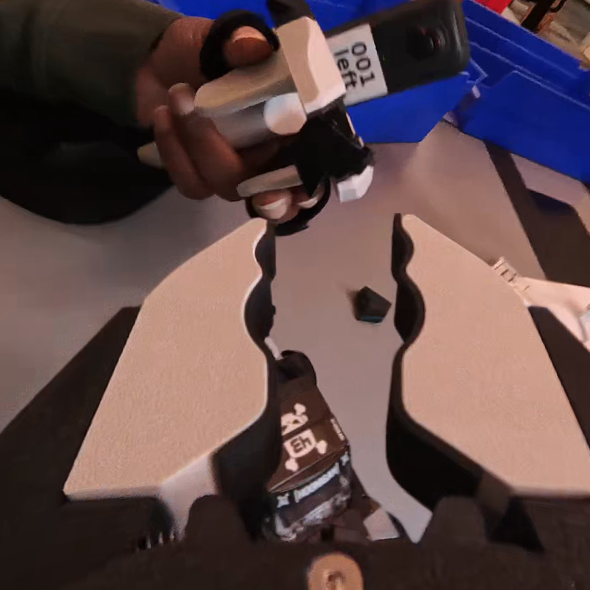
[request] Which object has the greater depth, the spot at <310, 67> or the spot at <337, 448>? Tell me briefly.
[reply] The spot at <337, 448> sits farther back.
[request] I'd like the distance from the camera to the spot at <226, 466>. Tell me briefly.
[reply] Approximately 7.1 cm.
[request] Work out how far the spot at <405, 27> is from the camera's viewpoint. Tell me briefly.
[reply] Around 24.3 cm.
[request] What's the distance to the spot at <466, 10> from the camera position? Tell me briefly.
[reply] The depth is 65.3 cm.
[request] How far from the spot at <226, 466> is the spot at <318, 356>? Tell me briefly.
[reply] My estimate is 24.2 cm.
